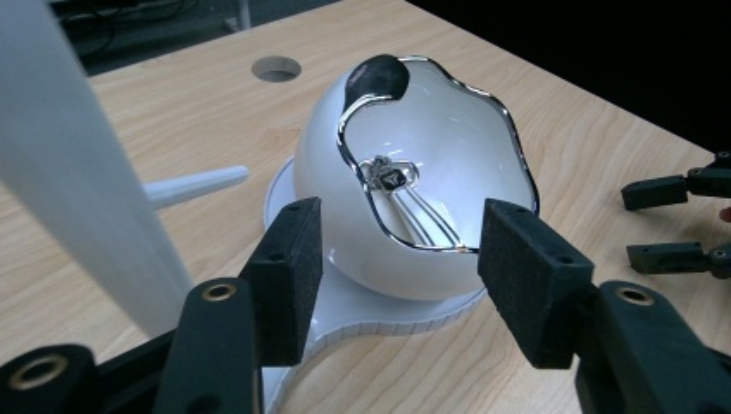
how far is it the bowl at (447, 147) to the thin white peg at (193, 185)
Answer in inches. ~6.7 in
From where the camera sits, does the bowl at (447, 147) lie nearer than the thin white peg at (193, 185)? Nope
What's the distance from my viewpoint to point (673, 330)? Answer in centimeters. ~5.7 cm
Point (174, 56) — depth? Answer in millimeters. ~377 mm
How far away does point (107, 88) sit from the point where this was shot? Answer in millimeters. ~334 mm
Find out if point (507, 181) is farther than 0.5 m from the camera Nope
